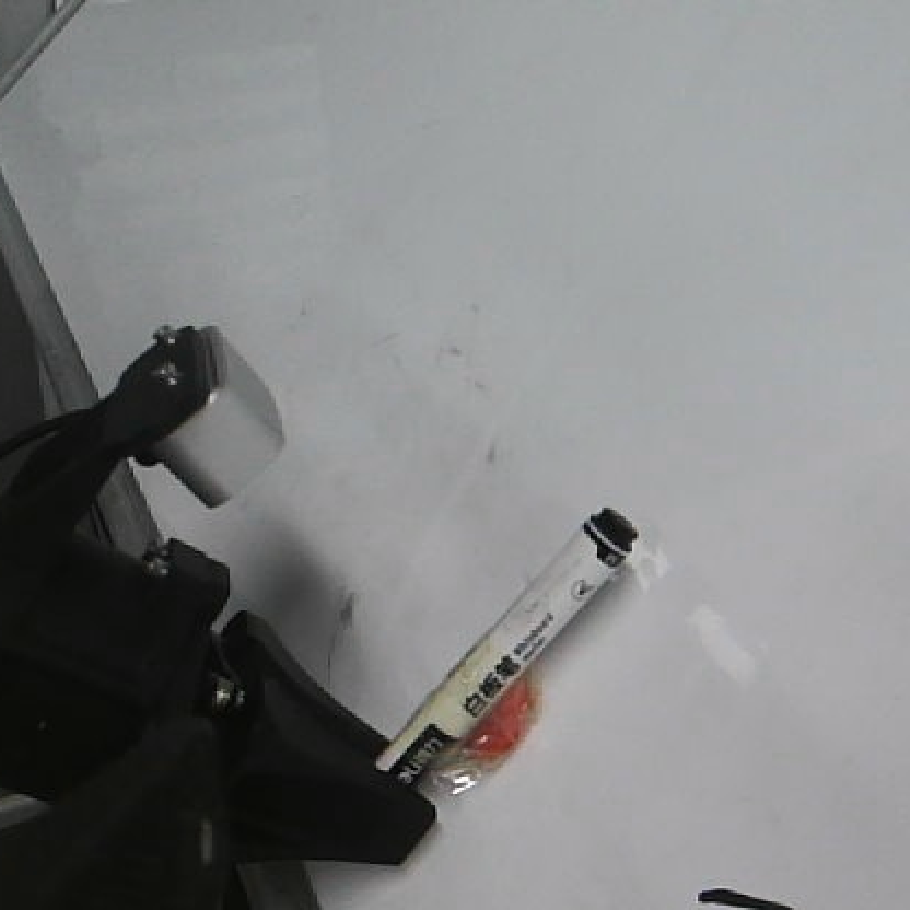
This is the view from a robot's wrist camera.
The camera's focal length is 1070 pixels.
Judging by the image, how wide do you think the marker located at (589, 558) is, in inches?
About 0.6 inches.
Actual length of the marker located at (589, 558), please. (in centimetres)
About 9.6 centimetres.
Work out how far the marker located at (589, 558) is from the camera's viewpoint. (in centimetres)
About 29.6 centimetres.
